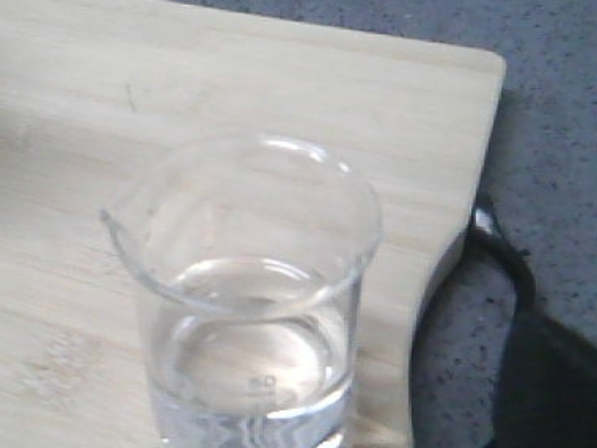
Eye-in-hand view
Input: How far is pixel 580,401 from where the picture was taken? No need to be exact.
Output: 10 cm
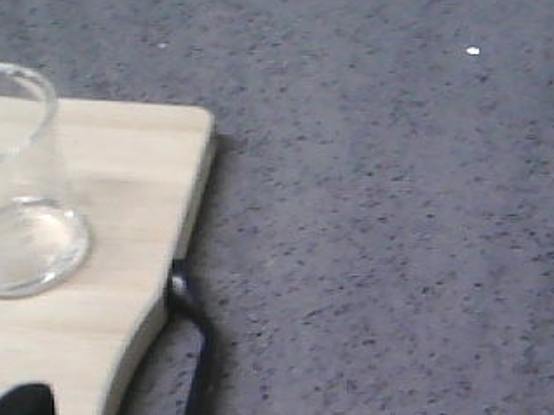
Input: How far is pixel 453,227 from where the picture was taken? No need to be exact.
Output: 33 cm
